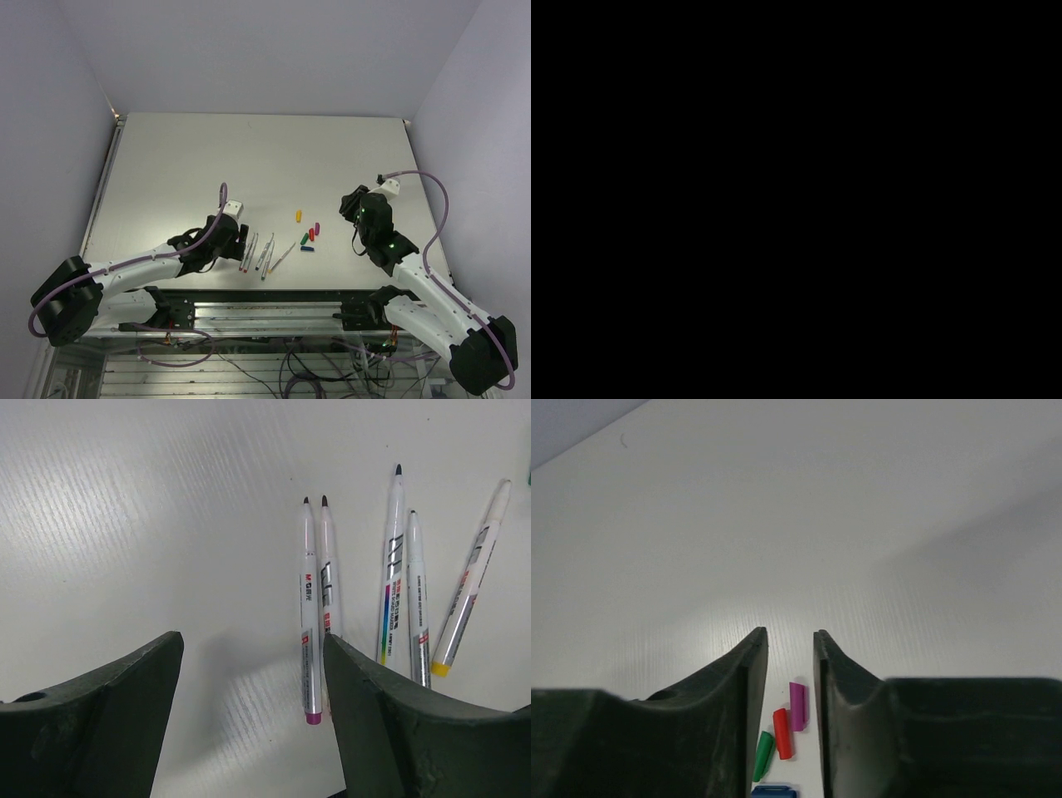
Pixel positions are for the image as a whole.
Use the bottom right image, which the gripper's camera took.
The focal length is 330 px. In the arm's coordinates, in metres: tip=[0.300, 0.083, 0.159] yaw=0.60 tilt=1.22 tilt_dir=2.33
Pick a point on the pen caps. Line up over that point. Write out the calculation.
Pen caps: pixel (781, 733)
Going straight down, the gripper lands at: (869, 664)
Gap right in the picture: about -0.078 m
Gap up in the picture: about -0.058 m
Picture right, in the arm's axes = (cos(yaw), sin(yaw)) = (cos(0.60), sin(0.60)) = (0.825, 0.565)
Picture up, in the arm's axes = (-sin(yaw), cos(yaw)) = (-0.565, 0.825)
Move = gap right * picture right + gap up * picture up = -0.078 * (0.825, 0.565) + (-0.058) * (-0.565, 0.825) = (-0.032, -0.092) m
Goal = tip + move = (0.300, 0.083) + (-0.032, -0.092) = (0.268, -0.009) m
Length of the move = sqrt((-0.032)^2 + (-0.092)^2) = 0.097 m
Lined up before the move (within 0.02 m)? 0.097 >= 0.02, so no
